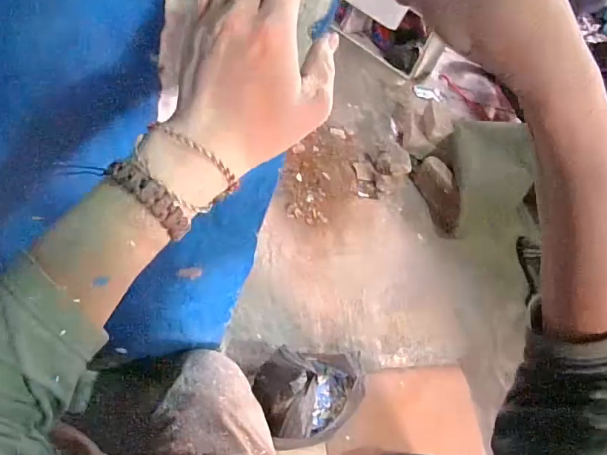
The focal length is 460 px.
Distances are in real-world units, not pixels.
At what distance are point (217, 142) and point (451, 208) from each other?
123.0cm

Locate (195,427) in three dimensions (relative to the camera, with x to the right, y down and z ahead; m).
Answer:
(-0.139, 0.276, 0.571)

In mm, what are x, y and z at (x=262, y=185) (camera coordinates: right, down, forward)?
(-44, -44, 484)

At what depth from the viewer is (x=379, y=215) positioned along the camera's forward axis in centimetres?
128.8

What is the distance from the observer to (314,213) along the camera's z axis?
3.916 ft

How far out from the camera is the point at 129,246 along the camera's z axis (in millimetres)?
221

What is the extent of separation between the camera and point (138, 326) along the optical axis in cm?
65.9

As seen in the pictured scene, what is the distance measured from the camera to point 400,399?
3.165 feet

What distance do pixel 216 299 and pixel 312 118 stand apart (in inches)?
17.66

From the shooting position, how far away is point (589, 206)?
17.0 cm

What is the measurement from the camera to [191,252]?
54.1 cm

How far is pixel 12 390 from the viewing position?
0.631 ft

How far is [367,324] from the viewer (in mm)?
1050

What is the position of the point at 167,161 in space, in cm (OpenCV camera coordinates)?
(-6.8, -3.3, 22.3)
